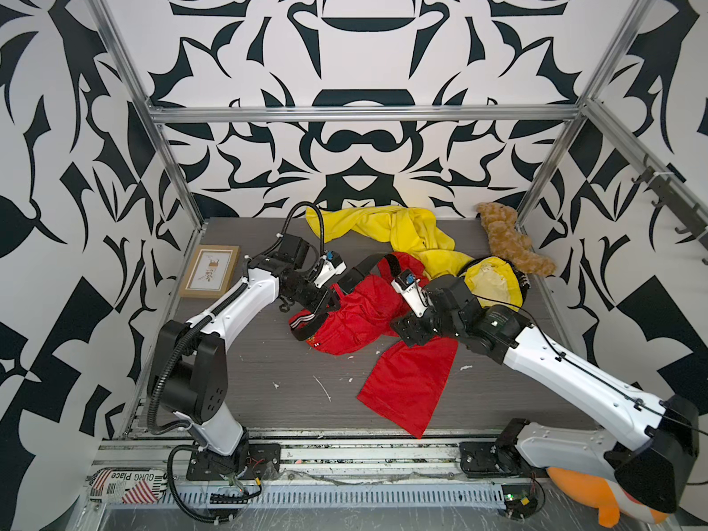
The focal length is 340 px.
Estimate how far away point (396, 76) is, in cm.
88.2
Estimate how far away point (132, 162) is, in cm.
89.7
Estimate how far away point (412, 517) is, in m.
0.692
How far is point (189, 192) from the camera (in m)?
1.164
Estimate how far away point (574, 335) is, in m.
0.982
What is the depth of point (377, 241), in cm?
114.8
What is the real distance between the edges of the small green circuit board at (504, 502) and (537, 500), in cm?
6.9
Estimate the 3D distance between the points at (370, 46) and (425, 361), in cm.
80.6
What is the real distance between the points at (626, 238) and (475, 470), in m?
0.640
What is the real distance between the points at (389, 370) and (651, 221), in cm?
68.0
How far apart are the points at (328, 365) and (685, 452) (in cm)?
66.2
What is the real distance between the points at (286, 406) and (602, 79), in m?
1.147
